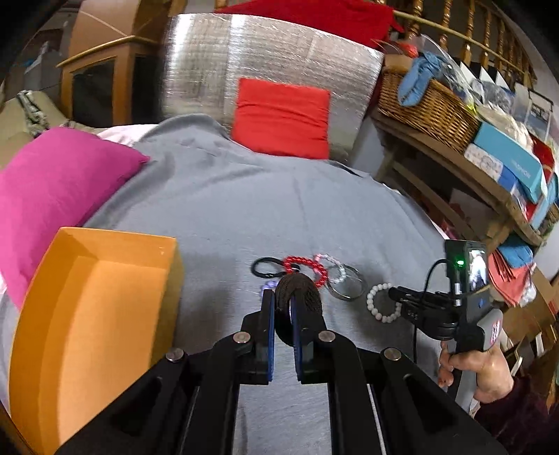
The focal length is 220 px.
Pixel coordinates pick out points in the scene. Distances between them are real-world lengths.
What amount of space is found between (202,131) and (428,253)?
0.713 meters

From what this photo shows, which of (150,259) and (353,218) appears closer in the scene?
(150,259)

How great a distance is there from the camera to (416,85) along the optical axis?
0.473 meters

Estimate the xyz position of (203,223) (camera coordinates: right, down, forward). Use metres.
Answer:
(-0.128, -0.029, 0.351)

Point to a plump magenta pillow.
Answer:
[52,189]

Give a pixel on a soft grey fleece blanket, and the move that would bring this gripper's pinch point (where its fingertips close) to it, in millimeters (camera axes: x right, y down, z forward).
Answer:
(266, 196), offset (-27, -129, 321)

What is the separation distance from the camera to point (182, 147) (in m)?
0.490

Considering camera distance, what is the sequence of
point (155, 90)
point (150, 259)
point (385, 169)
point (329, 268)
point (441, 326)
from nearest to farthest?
point (441, 326), point (150, 259), point (329, 268), point (155, 90), point (385, 169)

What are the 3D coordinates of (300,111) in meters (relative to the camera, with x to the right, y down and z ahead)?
(0.089, -0.534, 0.775)

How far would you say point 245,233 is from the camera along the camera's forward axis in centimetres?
35.1

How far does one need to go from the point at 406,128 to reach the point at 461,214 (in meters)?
0.430

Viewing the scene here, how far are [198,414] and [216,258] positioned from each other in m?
0.274

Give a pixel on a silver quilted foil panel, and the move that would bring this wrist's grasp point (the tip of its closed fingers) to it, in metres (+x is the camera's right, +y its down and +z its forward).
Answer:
[273,60], offset (-0.025, -0.824, 0.563)

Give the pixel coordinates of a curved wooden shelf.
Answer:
(465,172)

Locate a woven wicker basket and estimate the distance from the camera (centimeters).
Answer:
(426, 109), 51.5 centimeters

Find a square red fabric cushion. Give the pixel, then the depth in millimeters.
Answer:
(281, 117), 762 millimeters

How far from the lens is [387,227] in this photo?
0.469 meters

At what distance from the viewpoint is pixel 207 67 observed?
681mm

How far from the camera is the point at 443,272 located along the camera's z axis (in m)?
0.388

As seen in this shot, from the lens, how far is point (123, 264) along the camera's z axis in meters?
0.242

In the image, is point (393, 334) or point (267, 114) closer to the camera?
point (393, 334)

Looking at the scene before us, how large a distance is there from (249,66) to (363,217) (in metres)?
0.814

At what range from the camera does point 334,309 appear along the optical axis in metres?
0.271
